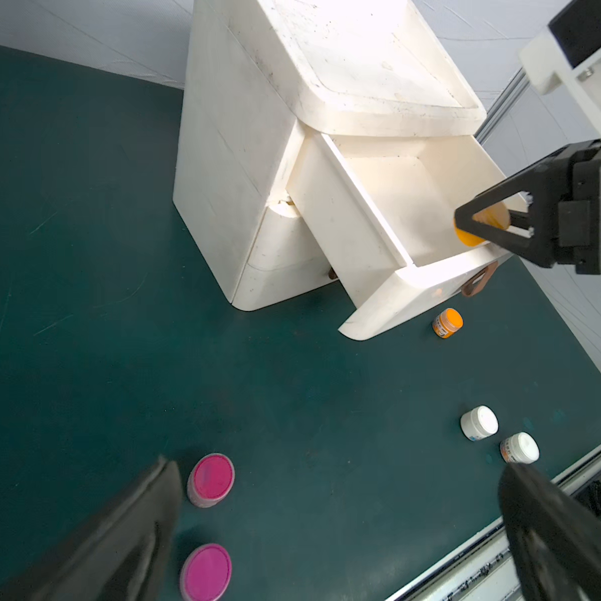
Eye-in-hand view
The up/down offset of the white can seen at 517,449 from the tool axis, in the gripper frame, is 27 cm down.
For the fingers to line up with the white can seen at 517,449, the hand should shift 22 cm right.
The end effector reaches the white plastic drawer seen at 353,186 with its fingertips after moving 1 cm right, 4 cm up and 17 cm forward.
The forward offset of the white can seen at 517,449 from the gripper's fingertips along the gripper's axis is 23 cm.
